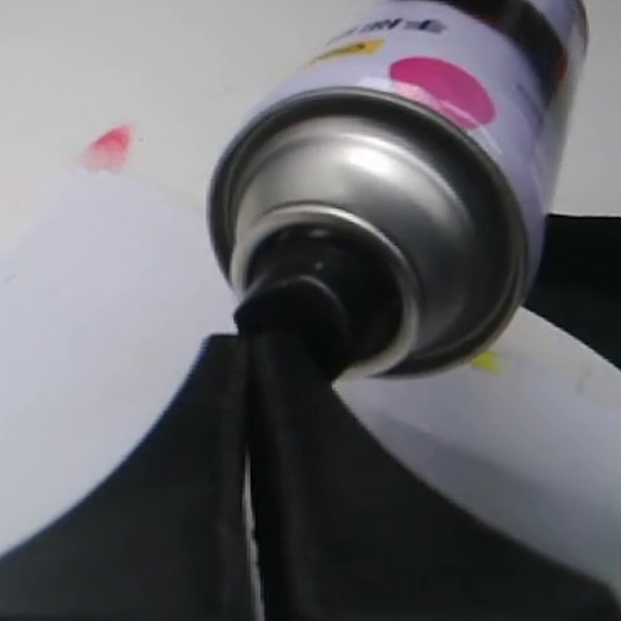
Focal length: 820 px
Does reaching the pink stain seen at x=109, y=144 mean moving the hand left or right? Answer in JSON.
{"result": "left"}
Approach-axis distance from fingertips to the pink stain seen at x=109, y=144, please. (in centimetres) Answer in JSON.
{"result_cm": 19.2}
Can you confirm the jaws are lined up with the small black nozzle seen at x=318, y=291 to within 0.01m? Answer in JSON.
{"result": false}
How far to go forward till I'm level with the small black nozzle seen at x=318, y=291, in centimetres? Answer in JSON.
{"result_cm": 0.5}
